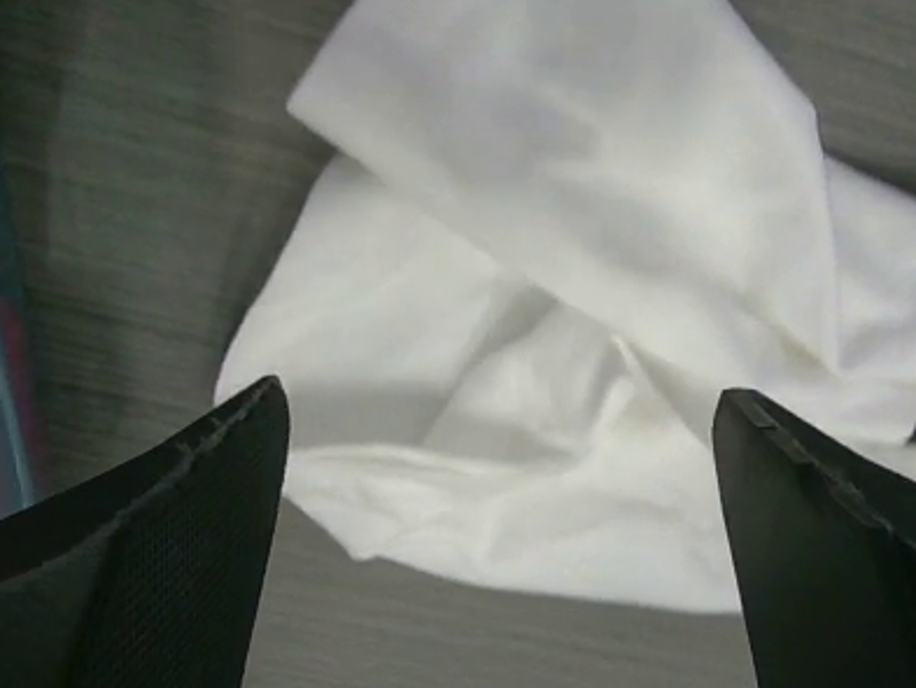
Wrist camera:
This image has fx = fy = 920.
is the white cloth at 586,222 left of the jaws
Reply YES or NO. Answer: NO
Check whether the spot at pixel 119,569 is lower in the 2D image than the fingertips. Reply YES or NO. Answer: YES
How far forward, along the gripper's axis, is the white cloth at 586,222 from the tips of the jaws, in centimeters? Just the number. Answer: 8.3
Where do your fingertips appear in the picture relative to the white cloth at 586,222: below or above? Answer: below
